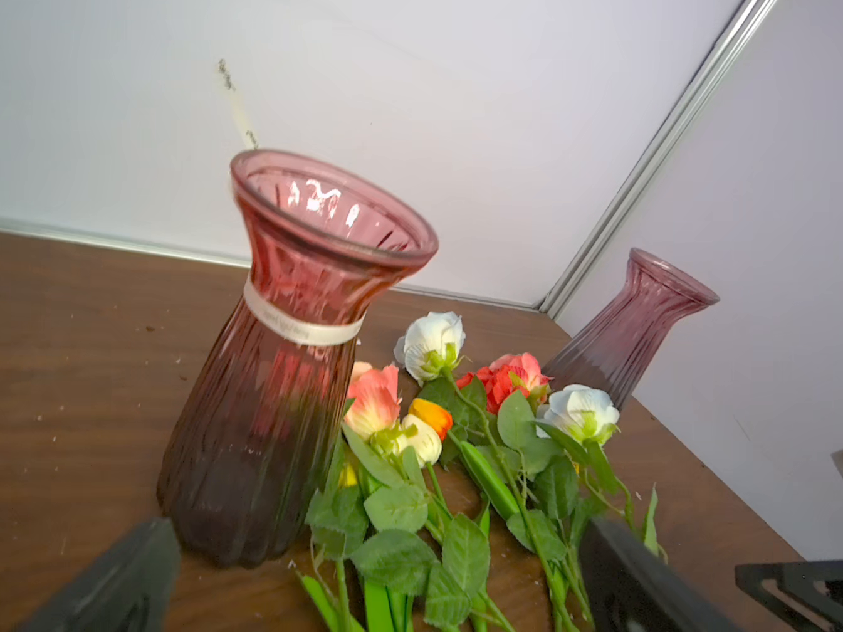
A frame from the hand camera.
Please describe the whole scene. Two pinkish-purple ribbed glass vases stand on a dark brown wood-look surface, with a loose bunch of flowers lying between them. The flowers are white, pink, red and orange with green leaves and stems. Plain pale walls meet in a corner behind them, and dark gripper parts show at the bottom of the view.
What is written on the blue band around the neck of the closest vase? The band is white, not blue, and its writing isn't readable.
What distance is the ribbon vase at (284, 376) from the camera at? 20.3 cm or so.
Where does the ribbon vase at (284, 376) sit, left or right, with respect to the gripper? Left, no doubt.
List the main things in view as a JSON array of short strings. ["two ribbed glass vases", "flowers with green stems and leaves", "brown wood-look surface", "pale walls", "dark gripper fingers"]
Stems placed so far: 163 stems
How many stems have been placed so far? 163 stems
